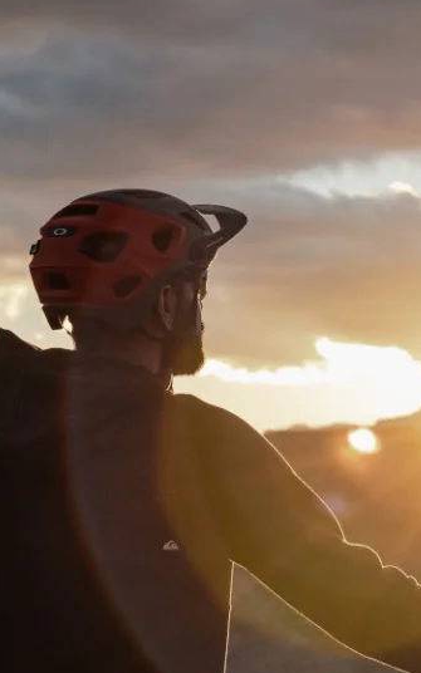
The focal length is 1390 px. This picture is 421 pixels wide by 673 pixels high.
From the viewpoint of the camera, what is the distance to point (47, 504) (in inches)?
149

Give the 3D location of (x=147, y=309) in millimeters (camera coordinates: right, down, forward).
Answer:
(-202, -86, 4470)

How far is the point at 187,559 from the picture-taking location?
12.7ft

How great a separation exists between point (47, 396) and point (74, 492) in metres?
0.30

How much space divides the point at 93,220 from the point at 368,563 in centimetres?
146

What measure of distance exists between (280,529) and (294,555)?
0.29 feet

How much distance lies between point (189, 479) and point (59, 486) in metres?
0.38

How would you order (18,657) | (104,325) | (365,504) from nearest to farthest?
(18,657) → (104,325) → (365,504)

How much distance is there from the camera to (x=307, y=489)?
163 inches

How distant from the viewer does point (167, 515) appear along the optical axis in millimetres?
3849

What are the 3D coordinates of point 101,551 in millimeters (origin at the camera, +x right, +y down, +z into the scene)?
(-297, 585, 3734)

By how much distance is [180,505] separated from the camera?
3895 millimetres

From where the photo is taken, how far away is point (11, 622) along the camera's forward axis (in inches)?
146

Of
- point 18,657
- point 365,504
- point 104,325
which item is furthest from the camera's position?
point 365,504

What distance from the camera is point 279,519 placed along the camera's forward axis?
402 centimetres

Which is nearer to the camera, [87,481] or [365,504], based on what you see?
[87,481]

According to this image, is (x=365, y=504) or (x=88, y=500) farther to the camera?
(x=365, y=504)

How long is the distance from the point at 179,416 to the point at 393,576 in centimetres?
83

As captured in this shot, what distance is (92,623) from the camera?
12.1 feet

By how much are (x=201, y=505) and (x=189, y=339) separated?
0.88 meters

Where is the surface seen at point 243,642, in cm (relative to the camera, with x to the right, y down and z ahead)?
(35, 324, 1449)

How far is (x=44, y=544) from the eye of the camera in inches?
147

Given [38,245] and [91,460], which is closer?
[91,460]
